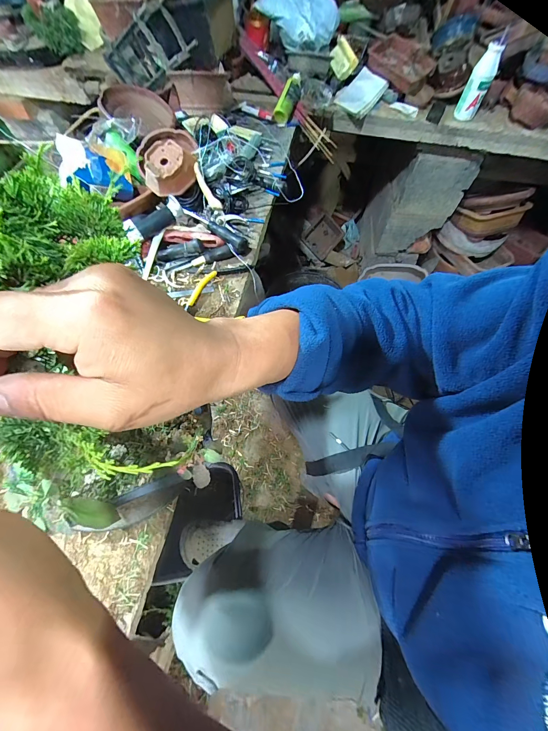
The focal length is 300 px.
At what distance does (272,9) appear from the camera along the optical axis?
0.76 m

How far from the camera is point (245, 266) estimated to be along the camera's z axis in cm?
53.8

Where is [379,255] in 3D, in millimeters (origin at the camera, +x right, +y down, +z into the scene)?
(429, -446, 1227)

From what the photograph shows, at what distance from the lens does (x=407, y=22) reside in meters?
0.81

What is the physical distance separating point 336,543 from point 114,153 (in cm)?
80.0

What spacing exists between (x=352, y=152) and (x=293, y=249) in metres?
0.50

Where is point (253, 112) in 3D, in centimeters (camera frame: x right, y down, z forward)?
(-5.2, -64.6, 76.9)

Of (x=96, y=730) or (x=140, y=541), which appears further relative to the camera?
(x=140, y=541)

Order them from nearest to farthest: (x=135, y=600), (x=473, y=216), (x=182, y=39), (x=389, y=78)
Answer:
1. (x=135, y=600)
2. (x=182, y=39)
3. (x=389, y=78)
4. (x=473, y=216)

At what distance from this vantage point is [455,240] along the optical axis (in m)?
1.08

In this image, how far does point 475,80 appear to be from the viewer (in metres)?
0.72

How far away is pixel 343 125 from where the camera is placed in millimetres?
834

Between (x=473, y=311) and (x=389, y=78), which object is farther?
(x=389, y=78)

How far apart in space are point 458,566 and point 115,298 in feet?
1.03

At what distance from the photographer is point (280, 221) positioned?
1.19 metres

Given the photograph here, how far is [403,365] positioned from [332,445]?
0.35 m

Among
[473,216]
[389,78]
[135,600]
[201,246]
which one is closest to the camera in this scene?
[135,600]

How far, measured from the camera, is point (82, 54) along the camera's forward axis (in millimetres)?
862

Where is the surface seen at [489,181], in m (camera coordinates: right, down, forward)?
(0.806, -0.689, 1.128)

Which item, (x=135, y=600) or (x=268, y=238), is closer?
(x=135, y=600)

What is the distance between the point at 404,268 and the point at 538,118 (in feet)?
1.58

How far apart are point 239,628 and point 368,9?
1.35 meters

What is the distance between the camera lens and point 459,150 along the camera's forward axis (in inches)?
33.16
